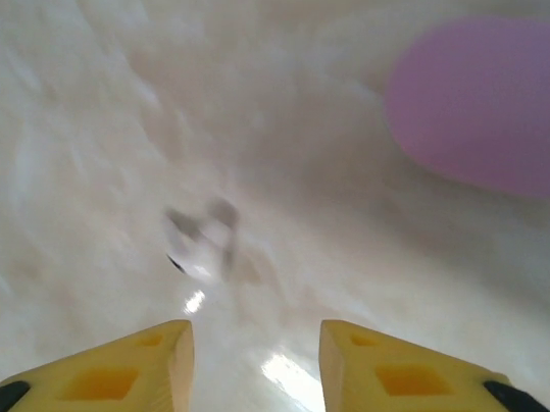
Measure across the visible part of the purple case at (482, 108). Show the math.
Real span ≈ 4.3 cm
Opposite edges: (482, 18), (482, 187)
Apparent span = 187 − 18 = 169 px
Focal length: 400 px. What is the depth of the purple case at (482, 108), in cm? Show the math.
Depth = focal length × real span ÷ apparent span = 400 × 4.3 ÷ 169 = 10.2 cm
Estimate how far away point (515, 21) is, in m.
0.099
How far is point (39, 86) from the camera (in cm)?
18.6
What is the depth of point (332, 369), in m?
0.081
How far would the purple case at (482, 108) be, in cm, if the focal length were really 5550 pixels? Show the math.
Depth = focal length × real span ÷ apparent span = 5550 × 4.3 ÷ 169 = 141.2 cm
